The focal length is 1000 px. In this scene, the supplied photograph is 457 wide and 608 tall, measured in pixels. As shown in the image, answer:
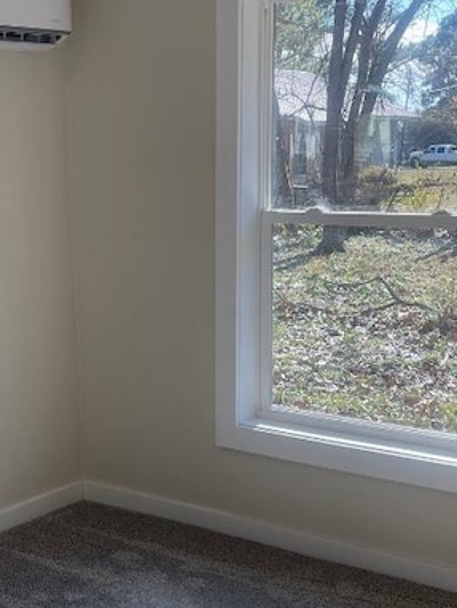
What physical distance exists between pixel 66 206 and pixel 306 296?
1.08m

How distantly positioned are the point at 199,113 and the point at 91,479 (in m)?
1.61

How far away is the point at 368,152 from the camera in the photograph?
3523 millimetres

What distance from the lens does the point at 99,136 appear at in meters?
3.98

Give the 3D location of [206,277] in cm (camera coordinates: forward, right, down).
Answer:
(380, -9, -10)

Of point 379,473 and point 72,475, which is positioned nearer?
point 379,473

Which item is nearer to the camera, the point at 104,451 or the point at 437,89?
the point at 437,89

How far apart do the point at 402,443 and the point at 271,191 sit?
1017 millimetres

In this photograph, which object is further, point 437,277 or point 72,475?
point 72,475

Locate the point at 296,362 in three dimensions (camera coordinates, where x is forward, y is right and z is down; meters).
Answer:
(3.79, 0.25, 0.22)

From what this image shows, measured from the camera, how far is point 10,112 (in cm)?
380

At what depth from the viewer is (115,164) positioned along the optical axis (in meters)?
3.95

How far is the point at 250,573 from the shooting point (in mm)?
3536

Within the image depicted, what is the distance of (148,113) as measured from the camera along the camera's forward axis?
3845 mm

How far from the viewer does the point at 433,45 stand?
336cm

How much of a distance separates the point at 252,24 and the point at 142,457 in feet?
5.65

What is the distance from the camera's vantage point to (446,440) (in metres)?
3.48

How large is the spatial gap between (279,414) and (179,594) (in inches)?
32.2

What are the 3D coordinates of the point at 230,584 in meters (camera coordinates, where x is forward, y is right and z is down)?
(3.45, 0.01, 0.98)

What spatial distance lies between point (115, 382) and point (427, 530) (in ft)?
4.58

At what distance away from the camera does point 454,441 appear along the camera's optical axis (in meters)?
3.46
